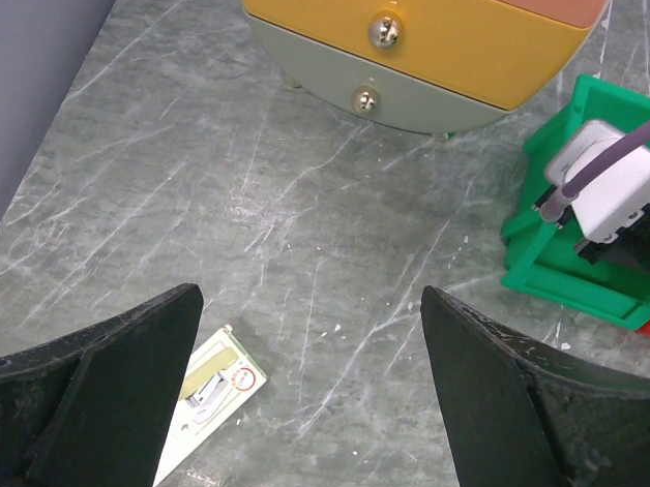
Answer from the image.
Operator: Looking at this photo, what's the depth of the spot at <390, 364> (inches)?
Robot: In camera coordinates, the spot at <390, 364> has a depth of 13.6 in.
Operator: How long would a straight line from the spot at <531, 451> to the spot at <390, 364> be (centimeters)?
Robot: The Euclidean distance from the spot at <531, 451> to the spot at <390, 364> measures 27.4 cm.
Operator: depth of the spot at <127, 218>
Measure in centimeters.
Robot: Along the camera's viewing axis, the spot at <127, 218> is 36.2 cm out.
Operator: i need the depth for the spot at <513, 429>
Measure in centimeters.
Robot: The spot at <513, 429> is at a depth of 8.7 cm.
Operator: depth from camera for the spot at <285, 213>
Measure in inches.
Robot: Along the camera's viewing axis, the spot at <285, 213> is 14.6 in out.
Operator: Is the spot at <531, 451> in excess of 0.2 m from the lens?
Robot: no
